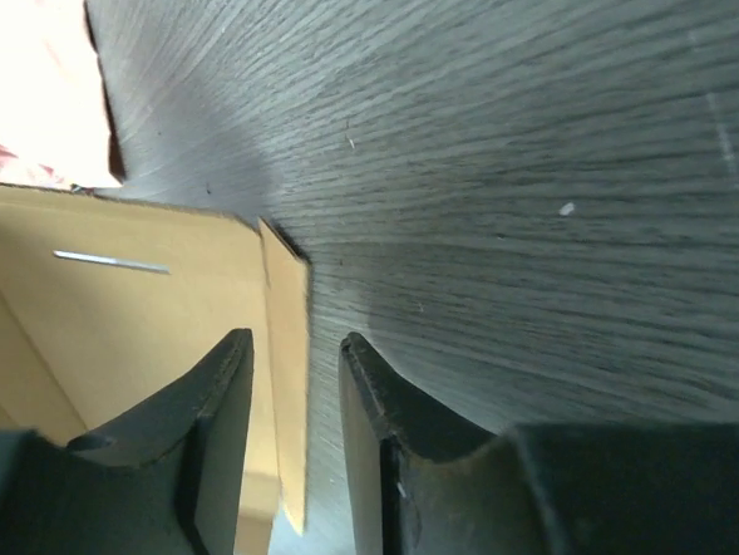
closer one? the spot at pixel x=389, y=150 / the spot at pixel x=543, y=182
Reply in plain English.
Checking the spot at pixel x=389, y=150 against the spot at pixel x=543, y=182, the one with less depth is the spot at pixel x=543, y=182.
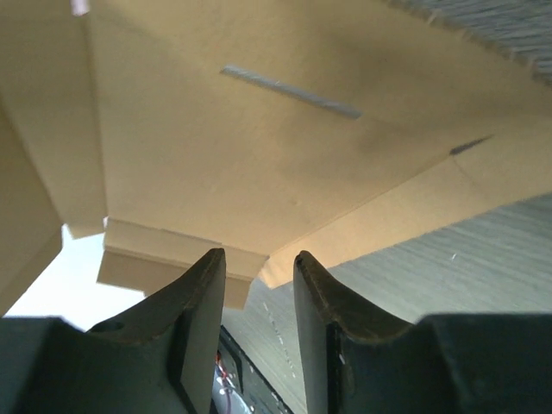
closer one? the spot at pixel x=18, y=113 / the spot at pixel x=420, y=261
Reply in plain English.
Checking the spot at pixel x=18, y=113 against the spot at pixel x=420, y=261, the one with less depth is the spot at pixel x=18, y=113.
